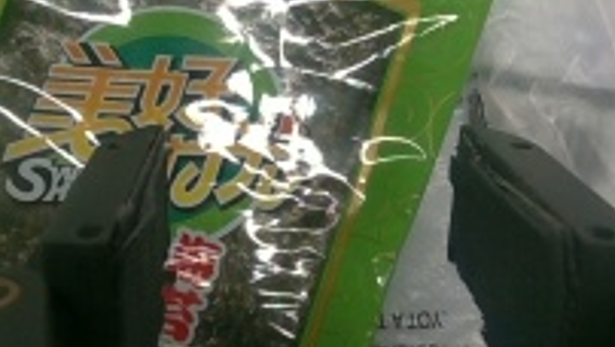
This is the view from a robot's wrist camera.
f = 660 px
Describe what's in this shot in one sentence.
A shiny green-edged packet with large orange Asian-script lettering lies between two black gripper fingers, with a greyish plastic-like surface to the right.
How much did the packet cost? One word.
Unknown
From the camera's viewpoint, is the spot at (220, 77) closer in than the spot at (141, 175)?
Nope.
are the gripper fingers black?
Yes, they're black.
